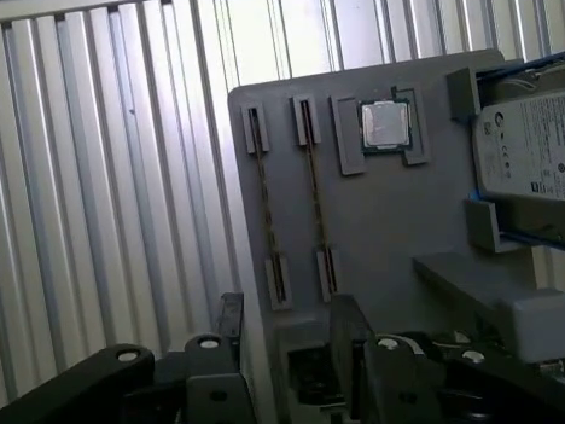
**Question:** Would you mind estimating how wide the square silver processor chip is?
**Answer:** 0.033 meters

